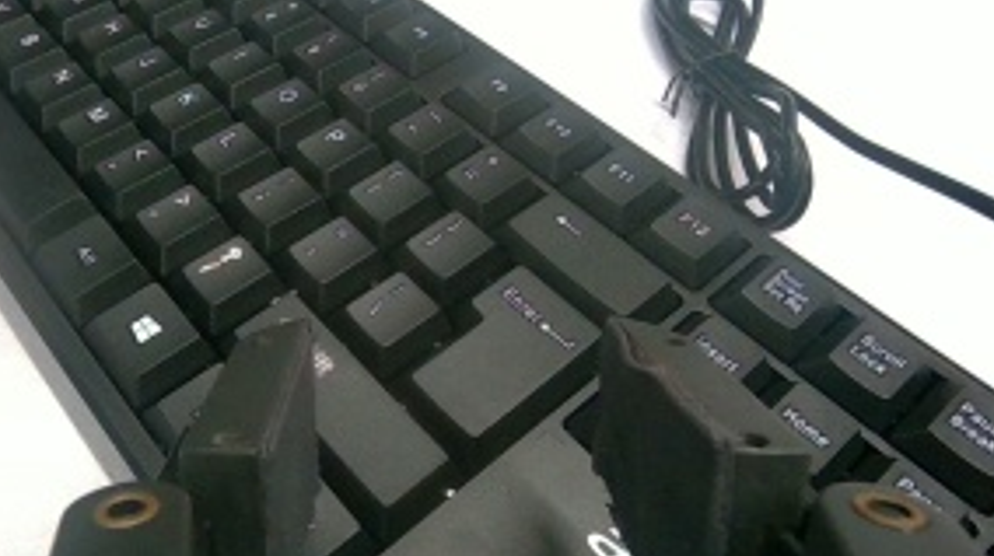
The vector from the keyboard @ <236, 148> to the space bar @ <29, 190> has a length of 4.6 cm.
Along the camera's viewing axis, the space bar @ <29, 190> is 16.6 cm out.
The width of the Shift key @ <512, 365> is 2.0 cm.
